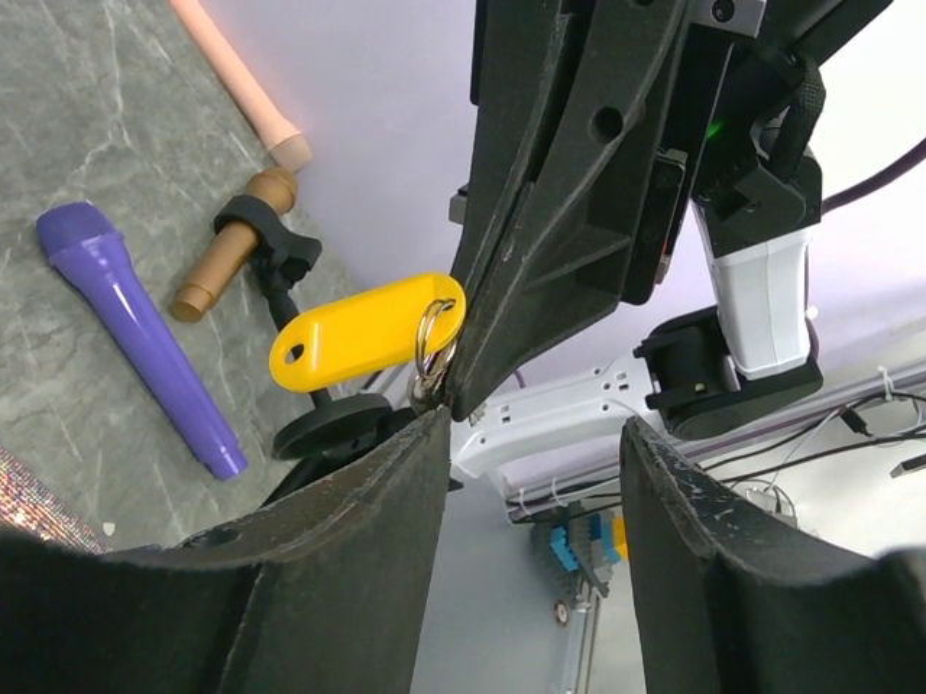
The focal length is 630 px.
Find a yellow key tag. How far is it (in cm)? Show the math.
Pixel: (356, 336)
Edges: (356, 296), (378, 369)
Apparent size = √((378 − 356)² + (369 − 296)²) = 76 px
True size ≈ 1.8 cm
Distance from the camera = focal length × true size ÷ apparent size = 630 × 1.8 ÷ 76 = 14.9 cm
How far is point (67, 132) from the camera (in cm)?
50.9
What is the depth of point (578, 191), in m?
0.156
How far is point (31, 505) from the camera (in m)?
0.358
